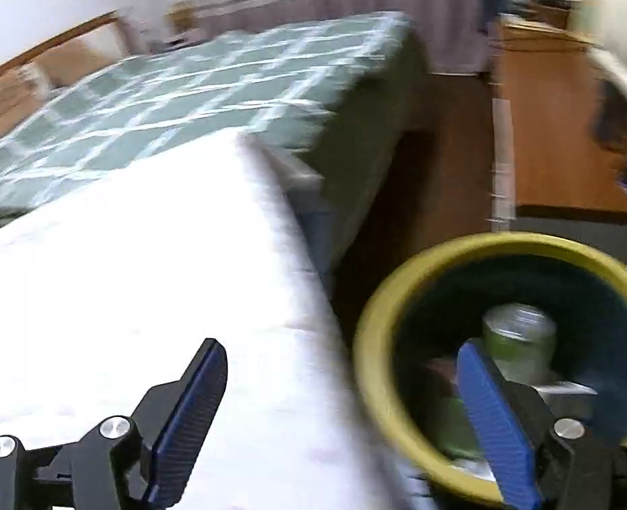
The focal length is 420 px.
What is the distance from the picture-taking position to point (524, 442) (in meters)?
0.07

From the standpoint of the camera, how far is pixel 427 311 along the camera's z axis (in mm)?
343

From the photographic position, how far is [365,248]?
1.53 meters

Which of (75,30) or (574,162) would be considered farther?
(75,30)

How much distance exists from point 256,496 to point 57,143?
180.5 centimetres

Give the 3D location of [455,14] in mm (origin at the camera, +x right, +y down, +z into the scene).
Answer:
(935, -1618, 2330)

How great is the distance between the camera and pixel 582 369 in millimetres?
328

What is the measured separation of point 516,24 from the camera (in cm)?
142.1

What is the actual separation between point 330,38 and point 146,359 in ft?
5.57

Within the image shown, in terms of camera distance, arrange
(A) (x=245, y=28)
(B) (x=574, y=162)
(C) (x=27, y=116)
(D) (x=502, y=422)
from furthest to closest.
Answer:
(A) (x=245, y=28) → (C) (x=27, y=116) → (B) (x=574, y=162) → (D) (x=502, y=422)

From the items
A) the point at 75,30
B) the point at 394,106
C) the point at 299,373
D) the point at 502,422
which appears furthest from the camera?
the point at 75,30

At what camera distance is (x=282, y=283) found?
0.938 feet

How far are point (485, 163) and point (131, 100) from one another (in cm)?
166.2

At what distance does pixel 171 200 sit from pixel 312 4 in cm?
287.7

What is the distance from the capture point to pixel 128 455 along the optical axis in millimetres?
75

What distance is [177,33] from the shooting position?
313.9 cm

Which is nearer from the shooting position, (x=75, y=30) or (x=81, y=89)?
(x=81, y=89)

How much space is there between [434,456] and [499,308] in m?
0.19

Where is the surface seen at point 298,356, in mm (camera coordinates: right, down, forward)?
(-9, 59, 235)

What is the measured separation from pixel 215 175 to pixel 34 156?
1581 mm

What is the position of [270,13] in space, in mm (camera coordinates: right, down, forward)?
(-359, -1850, 2801)

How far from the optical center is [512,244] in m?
0.33

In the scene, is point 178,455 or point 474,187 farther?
point 474,187
